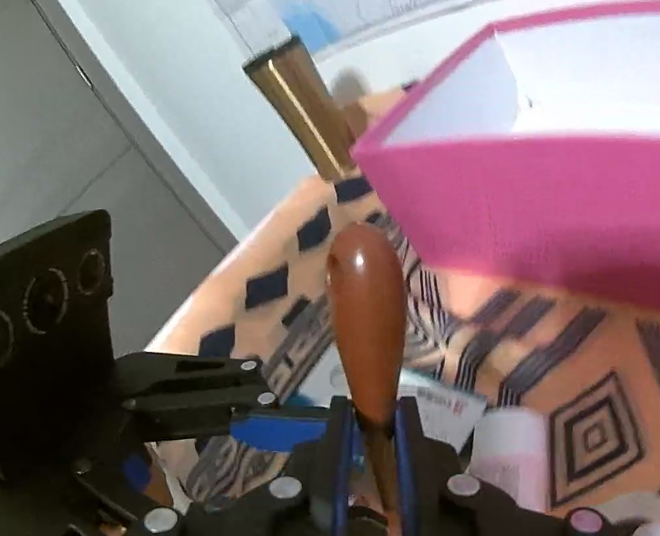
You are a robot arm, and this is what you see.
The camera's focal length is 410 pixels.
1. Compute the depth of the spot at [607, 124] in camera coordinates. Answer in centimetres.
27.7 cm.
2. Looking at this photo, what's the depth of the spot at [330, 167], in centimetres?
52.0 cm.
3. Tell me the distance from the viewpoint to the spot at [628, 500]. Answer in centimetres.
9.9 cm.
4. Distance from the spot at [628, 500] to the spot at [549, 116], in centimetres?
35.0 cm.
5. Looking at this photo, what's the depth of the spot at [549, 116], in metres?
0.335 m.
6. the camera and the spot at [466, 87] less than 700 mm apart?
Yes.
